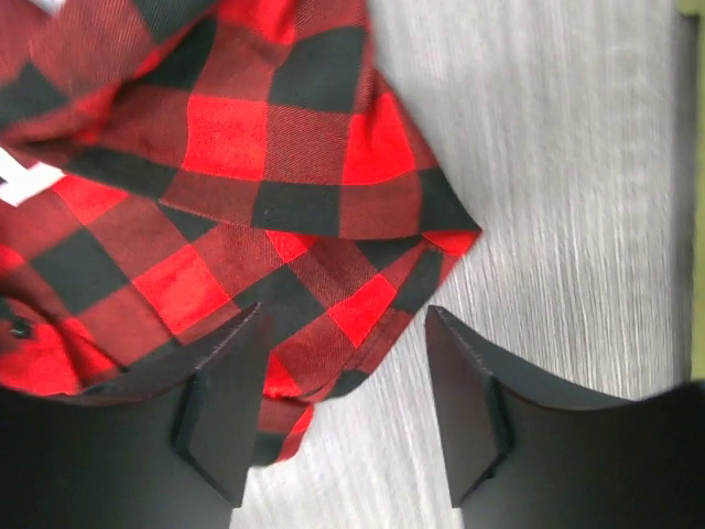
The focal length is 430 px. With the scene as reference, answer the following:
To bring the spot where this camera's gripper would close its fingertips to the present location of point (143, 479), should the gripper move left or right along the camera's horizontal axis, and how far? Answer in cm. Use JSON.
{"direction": "left", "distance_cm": 2.9}

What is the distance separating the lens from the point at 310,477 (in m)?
0.277

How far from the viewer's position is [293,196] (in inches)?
8.36

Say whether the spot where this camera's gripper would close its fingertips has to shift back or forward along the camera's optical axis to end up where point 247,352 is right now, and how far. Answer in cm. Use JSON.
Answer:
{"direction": "back", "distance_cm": 3.0}

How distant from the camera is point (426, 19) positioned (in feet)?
0.683

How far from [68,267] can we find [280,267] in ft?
0.361

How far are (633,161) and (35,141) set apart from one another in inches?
11.81

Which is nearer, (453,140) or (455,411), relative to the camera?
(455,411)

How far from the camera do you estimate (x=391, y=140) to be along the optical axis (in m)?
0.215

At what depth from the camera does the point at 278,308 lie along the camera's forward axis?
0.239m

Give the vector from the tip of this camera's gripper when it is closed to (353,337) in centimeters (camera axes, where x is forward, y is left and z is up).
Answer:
(9.1, -0.2, -2.3)

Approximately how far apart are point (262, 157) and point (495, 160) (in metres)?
0.122

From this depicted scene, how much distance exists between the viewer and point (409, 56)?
0.696ft

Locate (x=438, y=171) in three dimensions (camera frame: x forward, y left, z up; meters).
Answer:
(0.221, -0.043, 0.047)

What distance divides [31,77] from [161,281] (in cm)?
10.6

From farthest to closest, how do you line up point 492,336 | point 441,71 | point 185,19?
point 492,336
point 441,71
point 185,19

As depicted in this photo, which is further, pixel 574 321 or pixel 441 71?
pixel 574 321

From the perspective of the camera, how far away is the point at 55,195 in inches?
8.46

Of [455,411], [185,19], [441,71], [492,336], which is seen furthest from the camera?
[492,336]

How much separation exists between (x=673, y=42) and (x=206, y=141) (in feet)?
0.799

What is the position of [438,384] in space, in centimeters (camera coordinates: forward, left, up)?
(13.1, -2.6, -3.7)

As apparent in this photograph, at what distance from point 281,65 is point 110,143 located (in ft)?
0.298

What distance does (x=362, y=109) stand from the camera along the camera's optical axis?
20.8 cm

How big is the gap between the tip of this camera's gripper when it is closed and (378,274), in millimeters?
92

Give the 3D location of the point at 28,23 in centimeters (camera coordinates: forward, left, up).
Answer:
(17.5, 13.3, 9.8)

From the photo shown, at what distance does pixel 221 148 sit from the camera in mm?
211
